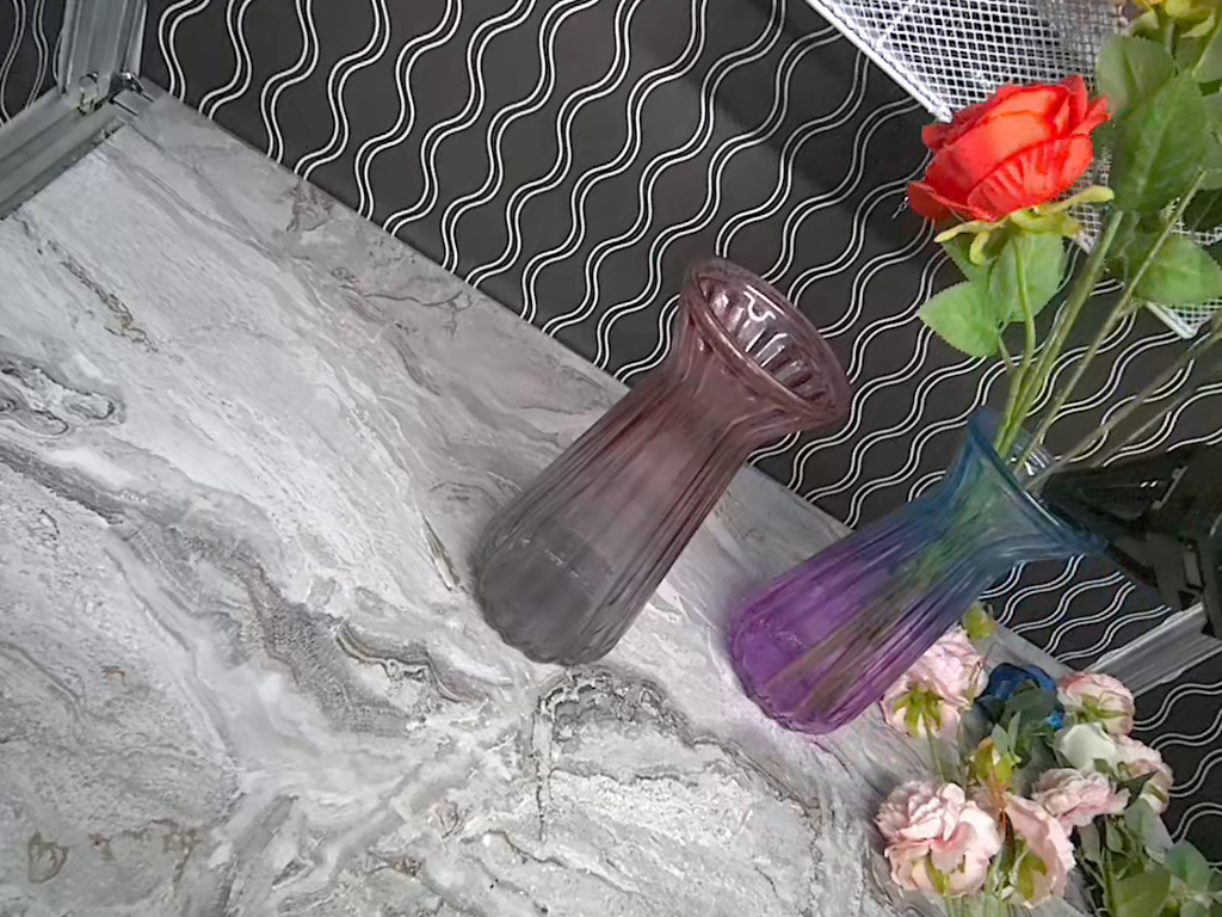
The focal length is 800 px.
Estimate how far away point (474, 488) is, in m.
0.543
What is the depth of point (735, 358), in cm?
33.9
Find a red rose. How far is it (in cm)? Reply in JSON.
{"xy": [1016, 148], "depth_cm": 36.8}
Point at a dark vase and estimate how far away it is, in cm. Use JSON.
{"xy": [578, 551], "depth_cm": 42.8}
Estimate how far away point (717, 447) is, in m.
0.378
